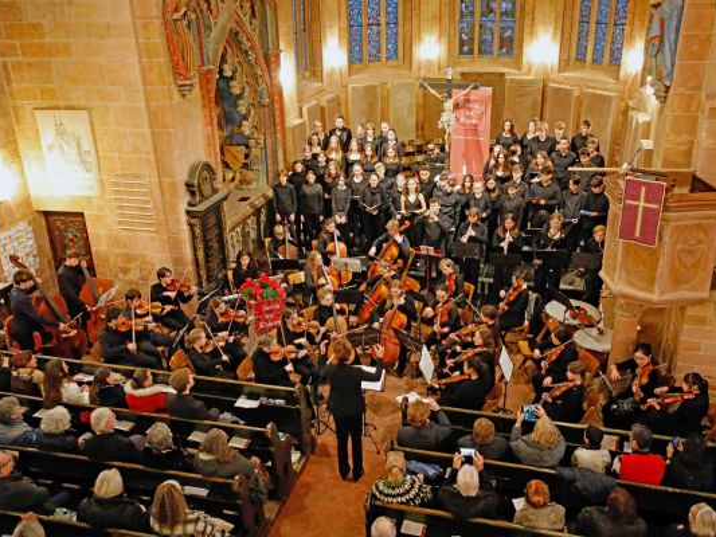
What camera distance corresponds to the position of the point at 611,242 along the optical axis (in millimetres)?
7687

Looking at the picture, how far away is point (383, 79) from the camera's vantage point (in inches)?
710

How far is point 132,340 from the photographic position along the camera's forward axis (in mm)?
8513

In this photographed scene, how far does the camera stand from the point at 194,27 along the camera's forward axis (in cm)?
1012

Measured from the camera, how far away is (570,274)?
11.5 m

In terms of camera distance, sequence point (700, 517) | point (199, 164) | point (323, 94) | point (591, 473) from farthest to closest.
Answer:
point (323, 94)
point (199, 164)
point (591, 473)
point (700, 517)

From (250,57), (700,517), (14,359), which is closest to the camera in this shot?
(700,517)

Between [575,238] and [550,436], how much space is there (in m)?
5.82

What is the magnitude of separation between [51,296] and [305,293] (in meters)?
3.93

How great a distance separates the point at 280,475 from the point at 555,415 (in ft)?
9.43

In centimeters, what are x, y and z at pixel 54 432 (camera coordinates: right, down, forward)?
(-275, 149, 633)

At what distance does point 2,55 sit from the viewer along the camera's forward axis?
999cm

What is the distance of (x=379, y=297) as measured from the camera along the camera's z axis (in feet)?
30.8

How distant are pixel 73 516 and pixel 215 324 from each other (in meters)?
3.04

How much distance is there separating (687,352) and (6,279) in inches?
361

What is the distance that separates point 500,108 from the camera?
17.9 m

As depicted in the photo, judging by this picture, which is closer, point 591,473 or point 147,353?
point 591,473

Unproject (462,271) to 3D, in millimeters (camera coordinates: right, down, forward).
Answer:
(1639, 52, 10800)

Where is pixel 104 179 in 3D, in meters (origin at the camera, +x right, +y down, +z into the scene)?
(-3.79, -1.33, 10.41)

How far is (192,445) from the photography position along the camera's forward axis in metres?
6.77

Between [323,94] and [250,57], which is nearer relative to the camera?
[250,57]

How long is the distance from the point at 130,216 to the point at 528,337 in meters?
6.09

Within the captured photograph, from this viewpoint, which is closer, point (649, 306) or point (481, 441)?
point (481, 441)
